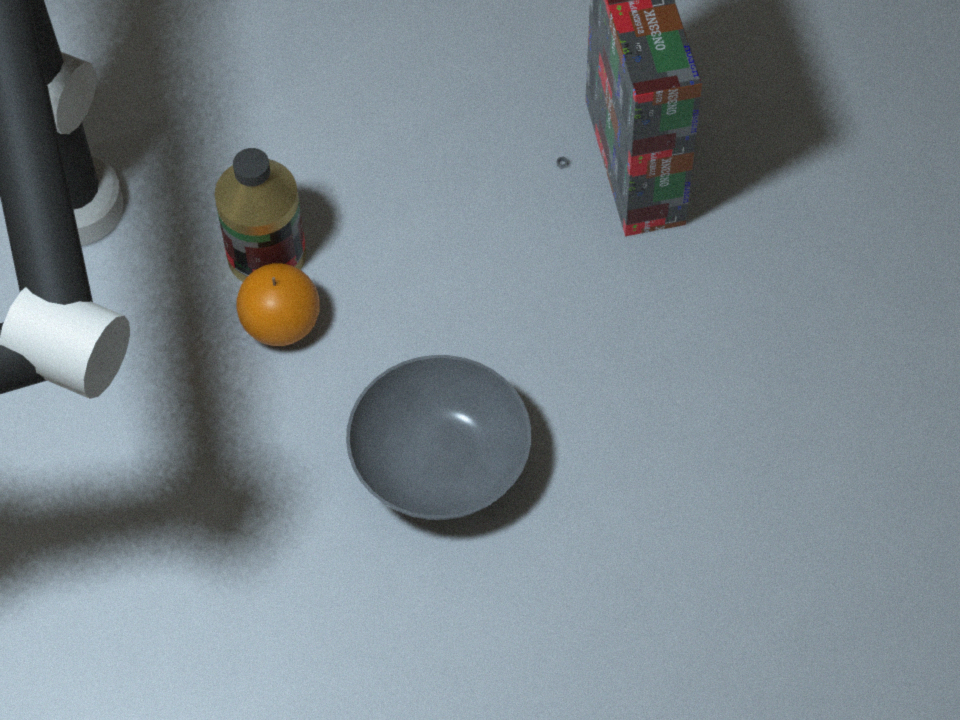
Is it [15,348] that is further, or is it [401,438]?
[401,438]

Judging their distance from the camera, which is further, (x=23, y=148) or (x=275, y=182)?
(x=275, y=182)

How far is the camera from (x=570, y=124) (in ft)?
6.924

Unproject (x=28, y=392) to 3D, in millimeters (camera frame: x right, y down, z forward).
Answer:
(-384, 28, 1979)

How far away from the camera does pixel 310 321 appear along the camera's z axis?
1967mm

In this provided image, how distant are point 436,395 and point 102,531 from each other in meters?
0.299

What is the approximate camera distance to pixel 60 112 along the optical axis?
6.182ft

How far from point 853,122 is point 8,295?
30.30 inches

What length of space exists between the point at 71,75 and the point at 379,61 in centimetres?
36.3

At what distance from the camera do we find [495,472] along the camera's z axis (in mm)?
1924

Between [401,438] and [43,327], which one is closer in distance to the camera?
[43,327]

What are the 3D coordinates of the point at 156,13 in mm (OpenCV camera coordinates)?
(-303, -324, 2180)

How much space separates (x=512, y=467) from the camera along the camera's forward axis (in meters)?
1.909

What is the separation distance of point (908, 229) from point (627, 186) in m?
0.261

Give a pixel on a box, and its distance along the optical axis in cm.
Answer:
[643, 108], 188.6 cm

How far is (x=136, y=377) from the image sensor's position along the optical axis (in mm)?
1985

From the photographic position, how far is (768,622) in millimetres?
1866

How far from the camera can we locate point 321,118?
2.117m

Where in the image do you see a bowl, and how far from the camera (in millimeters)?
(438, 437), 1948 millimeters
